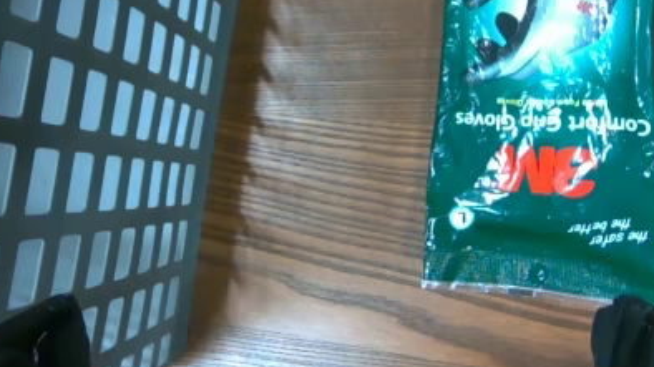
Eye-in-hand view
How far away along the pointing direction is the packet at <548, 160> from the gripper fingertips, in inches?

8.7 in

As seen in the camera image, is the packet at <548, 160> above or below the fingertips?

above

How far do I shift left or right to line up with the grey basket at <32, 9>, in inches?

4.6 in left

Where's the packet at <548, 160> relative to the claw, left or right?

right

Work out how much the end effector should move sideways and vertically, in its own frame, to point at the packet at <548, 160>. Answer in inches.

4.9 in right, 3.5 in down

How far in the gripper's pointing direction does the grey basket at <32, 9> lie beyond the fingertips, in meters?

0.126 m

